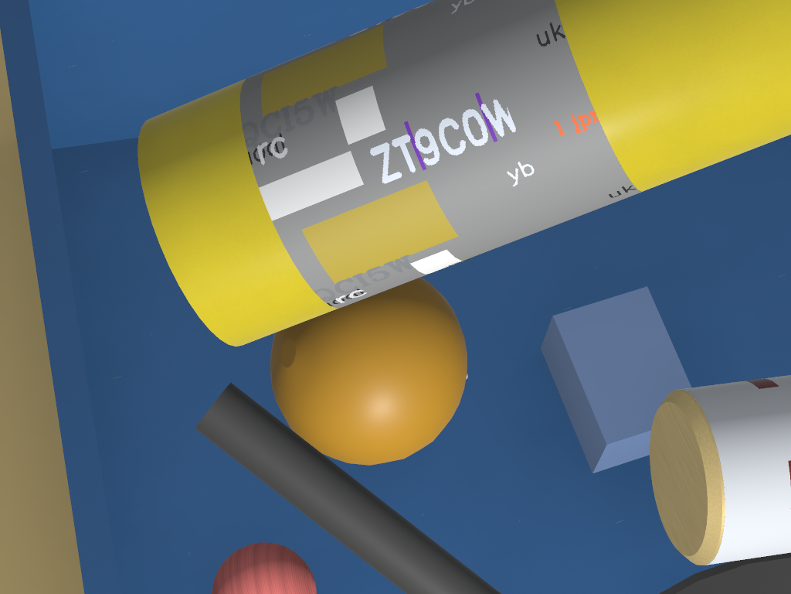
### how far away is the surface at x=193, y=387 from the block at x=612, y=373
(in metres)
0.169 m.

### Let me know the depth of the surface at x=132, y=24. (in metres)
0.864 m.

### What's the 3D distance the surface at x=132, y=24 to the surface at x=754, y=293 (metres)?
0.284 m.

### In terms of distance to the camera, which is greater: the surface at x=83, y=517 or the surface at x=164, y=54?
The surface at x=164, y=54.

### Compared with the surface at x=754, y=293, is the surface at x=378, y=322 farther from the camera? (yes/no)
No.

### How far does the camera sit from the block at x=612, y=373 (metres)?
0.887 m.

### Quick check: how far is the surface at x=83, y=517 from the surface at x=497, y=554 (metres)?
0.231 m.

